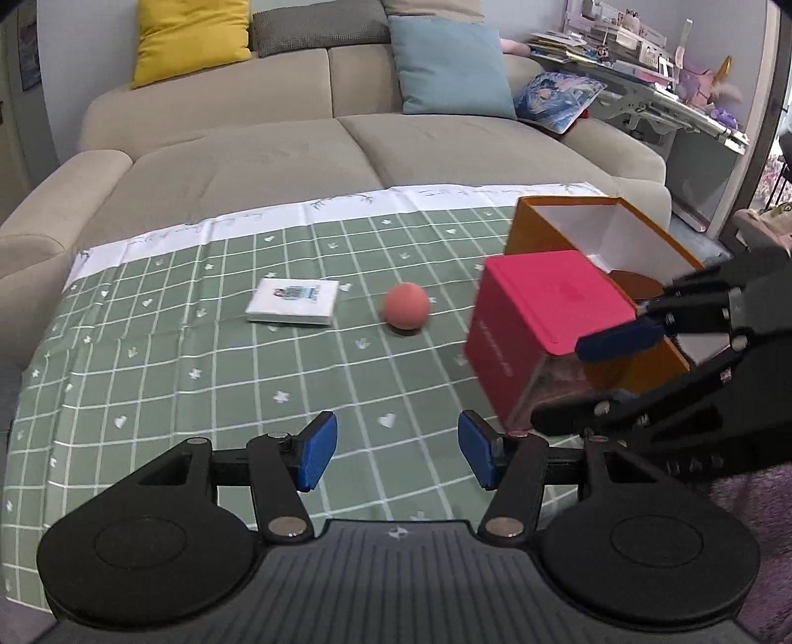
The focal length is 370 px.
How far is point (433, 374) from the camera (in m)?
0.362
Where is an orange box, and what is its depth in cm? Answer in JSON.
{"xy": [594, 232], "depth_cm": 49.7}
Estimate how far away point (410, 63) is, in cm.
97.7
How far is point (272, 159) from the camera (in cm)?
74.1
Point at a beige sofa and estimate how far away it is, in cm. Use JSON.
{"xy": [277, 158], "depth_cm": 74.3}
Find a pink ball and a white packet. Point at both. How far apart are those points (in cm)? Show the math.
Pink ball: pixel (406, 311), depth ~ 38.0 cm
White packet: pixel (294, 307), depth ~ 39.0 cm
Gap in the image plane ~ 12.1 cm
Depth gap = 39.0 - 38.0 = 1.0 cm
Straight-line distance = sqrt(gap in the image plane**2 + depth gap**2) = sqrt(12.1**2 + 1.0**2) = 12.1 cm
